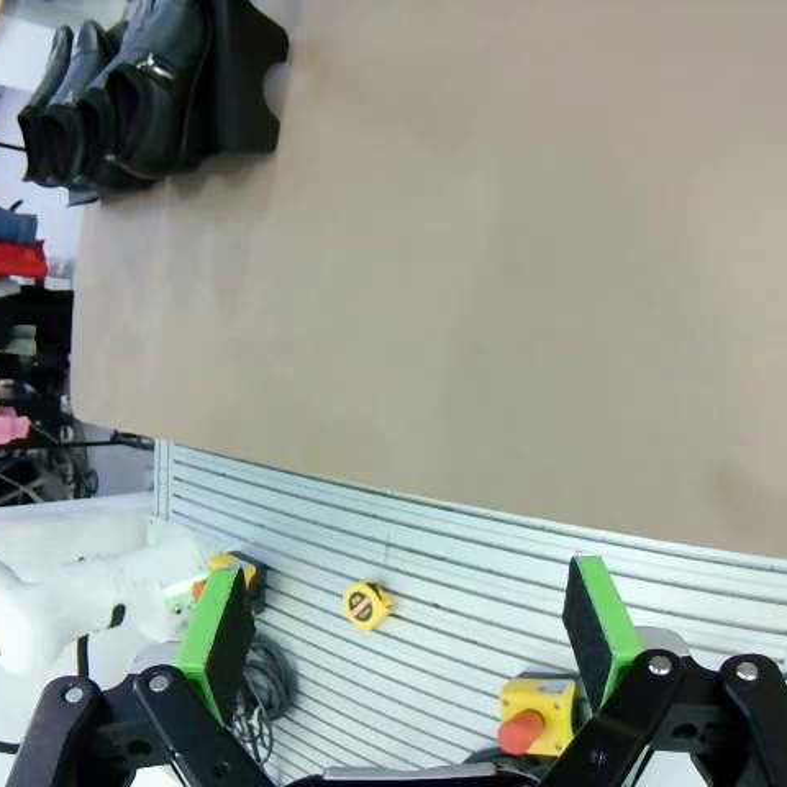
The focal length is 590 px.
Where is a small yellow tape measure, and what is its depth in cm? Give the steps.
Pixel: (368, 605)
Endpoints: (349, 588), (382, 620)
Span in the image = √((382 - 349)² + (620 - 588)²) = 46 px
Real span ≈ 5.8 cm
Distance from the camera = focal length · real span / span in the image = 590 · 5.8 / 46 = 74.4 cm
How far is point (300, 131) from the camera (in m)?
0.599
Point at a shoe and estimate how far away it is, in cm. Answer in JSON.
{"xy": [28, 118], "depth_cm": 67.5}
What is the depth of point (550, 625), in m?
0.593
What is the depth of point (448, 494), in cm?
50.6
